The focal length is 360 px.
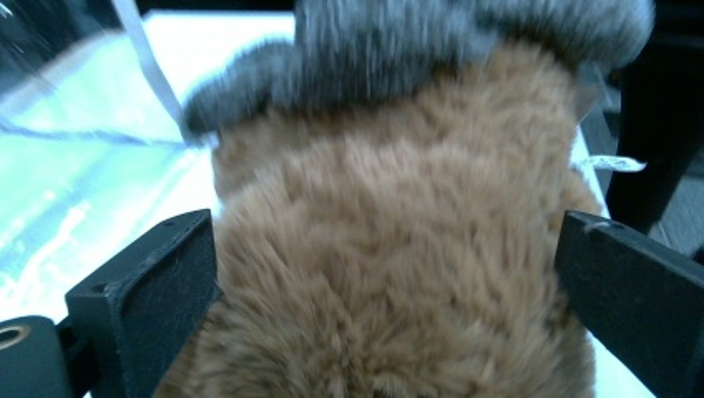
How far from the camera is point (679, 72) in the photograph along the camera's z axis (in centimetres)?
29.9

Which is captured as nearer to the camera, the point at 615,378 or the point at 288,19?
the point at 615,378

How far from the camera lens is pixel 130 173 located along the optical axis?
0.277 metres

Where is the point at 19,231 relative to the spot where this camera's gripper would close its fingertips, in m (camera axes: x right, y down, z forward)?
(-0.239, 0.015, 0.133)

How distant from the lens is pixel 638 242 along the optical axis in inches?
2.82

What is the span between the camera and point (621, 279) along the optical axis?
0.072m

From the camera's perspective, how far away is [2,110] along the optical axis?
32.9cm

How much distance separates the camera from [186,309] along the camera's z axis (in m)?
0.075

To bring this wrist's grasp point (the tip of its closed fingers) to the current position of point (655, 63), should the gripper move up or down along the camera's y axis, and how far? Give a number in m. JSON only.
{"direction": "up", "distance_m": 0.122}

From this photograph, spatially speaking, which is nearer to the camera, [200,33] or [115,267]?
[115,267]

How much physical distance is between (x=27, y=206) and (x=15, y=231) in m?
0.023

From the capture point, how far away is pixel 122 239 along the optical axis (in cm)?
23.5

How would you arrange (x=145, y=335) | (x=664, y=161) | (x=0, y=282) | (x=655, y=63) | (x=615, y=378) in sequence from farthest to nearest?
1. (x=664, y=161)
2. (x=655, y=63)
3. (x=0, y=282)
4. (x=615, y=378)
5. (x=145, y=335)

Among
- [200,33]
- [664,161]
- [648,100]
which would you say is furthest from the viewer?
[200,33]

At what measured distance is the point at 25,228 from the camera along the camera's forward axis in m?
0.248

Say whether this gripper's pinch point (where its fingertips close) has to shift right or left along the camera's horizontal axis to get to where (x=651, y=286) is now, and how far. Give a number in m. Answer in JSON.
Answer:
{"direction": "right", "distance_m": 0.046}

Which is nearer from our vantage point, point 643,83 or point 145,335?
point 145,335

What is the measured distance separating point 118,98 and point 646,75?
0.484 m

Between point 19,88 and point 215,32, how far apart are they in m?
0.206

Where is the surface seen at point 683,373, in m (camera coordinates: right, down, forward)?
(0.055, 0.029, 0.060)

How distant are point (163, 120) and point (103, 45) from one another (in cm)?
21.3

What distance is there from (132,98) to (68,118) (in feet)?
0.183

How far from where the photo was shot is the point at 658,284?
65 mm

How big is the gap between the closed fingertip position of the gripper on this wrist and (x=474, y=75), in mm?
66

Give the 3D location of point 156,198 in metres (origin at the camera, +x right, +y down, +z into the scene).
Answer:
(-0.141, -0.001, 0.258)

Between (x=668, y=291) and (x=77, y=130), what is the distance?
397mm

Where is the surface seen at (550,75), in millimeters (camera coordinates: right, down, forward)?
(76, -48, 137)
